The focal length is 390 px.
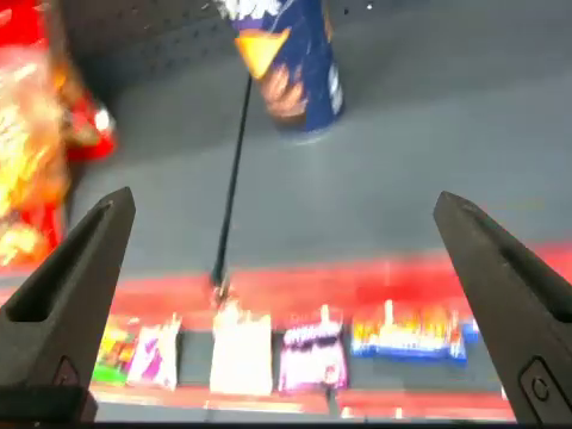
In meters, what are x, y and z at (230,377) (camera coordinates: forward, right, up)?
(0.644, -0.093, -0.273)

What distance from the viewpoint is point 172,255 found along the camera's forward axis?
0.31 m

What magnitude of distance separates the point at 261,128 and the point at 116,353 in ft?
1.94

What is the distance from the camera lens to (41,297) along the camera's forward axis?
82 mm

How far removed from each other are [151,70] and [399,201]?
1.290 ft

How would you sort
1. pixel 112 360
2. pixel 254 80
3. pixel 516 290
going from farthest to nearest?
pixel 112 360 → pixel 254 80 → pixel 516 290

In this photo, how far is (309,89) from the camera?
31.5 centimetres

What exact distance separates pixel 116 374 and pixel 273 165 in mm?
606

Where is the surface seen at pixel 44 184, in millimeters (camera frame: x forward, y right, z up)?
(364, -234, 30)

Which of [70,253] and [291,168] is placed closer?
[70,253]

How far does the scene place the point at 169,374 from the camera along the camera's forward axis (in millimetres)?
685

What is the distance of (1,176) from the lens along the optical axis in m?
0.34

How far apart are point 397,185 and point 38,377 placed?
0.25 metres

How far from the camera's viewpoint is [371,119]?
0.33 meters

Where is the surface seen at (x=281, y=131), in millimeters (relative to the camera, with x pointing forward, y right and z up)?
(359, -4, 75)

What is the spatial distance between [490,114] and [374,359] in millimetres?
419

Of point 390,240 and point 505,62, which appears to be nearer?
point 390,240

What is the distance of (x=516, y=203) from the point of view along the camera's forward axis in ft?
0.81

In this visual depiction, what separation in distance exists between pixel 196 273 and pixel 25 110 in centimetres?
24.7

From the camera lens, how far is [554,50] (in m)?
0.32

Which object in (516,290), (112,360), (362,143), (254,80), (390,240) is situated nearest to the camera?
(516,290)

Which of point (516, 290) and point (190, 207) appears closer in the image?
point (516, 290)

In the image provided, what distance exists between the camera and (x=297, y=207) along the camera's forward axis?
0.979ft
